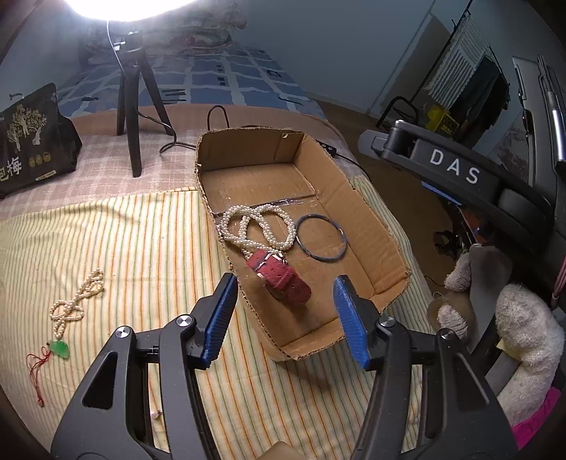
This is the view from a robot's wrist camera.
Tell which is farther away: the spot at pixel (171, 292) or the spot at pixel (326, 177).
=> The spot at pixel (326, 177) is the farther one.
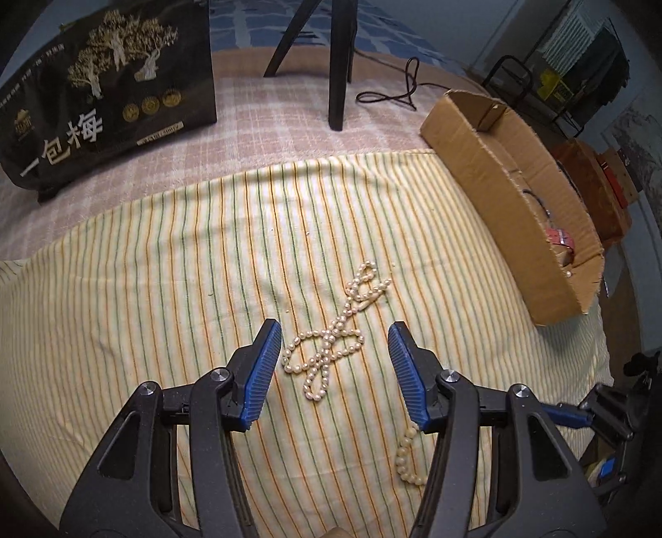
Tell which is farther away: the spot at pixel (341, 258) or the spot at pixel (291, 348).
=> The spot at pixel (341, 258) is the farther one.
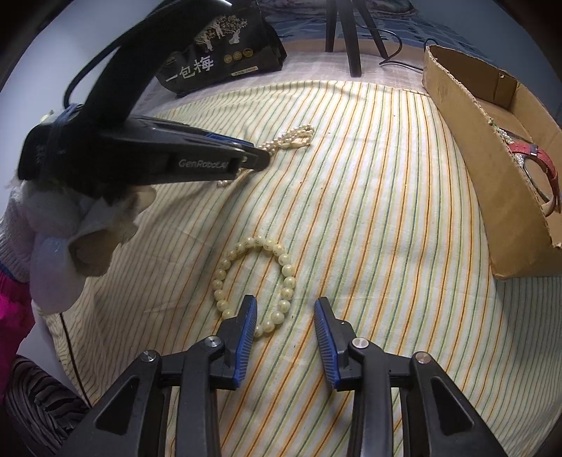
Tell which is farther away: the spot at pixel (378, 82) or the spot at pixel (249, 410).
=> The spot at pixel (378, 82) is the farther one.
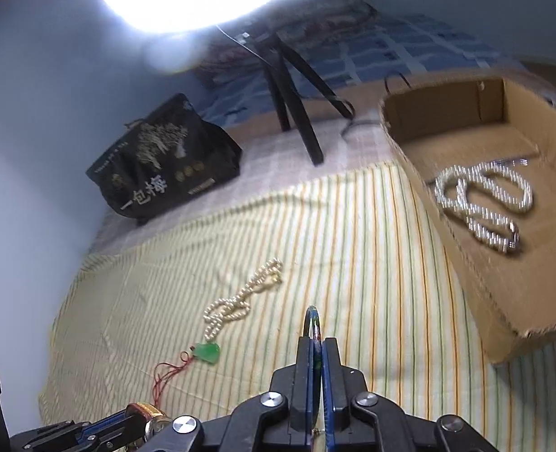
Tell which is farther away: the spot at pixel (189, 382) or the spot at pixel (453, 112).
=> The spot at pixel (453, 112) is the farther one.
